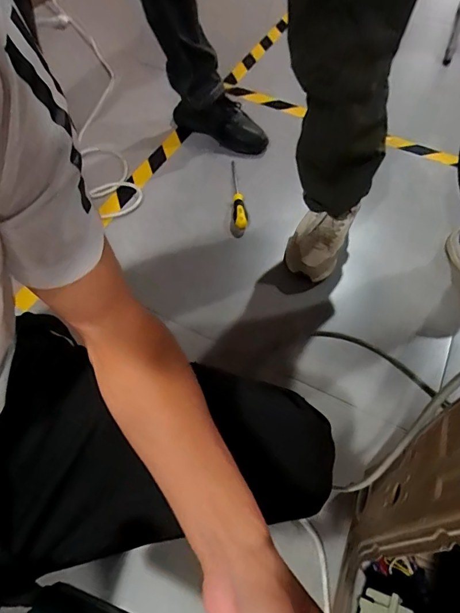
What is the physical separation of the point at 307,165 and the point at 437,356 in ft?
1.462

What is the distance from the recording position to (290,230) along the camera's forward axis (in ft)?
3.144

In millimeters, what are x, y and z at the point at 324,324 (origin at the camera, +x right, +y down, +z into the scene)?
(186, 36, 831)

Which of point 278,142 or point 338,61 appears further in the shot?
point 278,142

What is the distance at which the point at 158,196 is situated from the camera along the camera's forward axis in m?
1.004

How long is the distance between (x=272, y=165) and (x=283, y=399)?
2.544 ft

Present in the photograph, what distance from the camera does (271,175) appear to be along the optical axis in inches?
41.74

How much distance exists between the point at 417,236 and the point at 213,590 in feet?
2.893

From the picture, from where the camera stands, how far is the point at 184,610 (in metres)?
0.584

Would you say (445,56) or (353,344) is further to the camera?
(445,56)

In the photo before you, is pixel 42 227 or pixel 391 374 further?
pixel 391 374

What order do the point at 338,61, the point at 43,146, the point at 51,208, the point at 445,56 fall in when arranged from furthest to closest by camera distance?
the point at 445,56, the point at 338,61, the point at 51,208, the point at 43,146

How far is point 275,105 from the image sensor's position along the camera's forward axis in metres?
1.224

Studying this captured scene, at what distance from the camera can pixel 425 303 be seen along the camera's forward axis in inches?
34.71

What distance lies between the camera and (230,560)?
0.857ft

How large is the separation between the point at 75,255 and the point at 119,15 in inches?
46.57

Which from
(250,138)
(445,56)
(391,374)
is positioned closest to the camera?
(391,374)

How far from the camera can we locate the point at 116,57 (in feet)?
4.043

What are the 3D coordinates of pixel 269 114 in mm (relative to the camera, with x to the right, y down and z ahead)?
(112, -547, 1195)

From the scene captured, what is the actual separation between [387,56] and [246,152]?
0.550 metres

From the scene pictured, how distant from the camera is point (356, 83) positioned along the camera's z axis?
0.581 metres

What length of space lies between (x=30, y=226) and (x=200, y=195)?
0.794 m

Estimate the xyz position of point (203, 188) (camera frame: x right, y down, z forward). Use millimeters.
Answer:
(-64, -286, 1022)
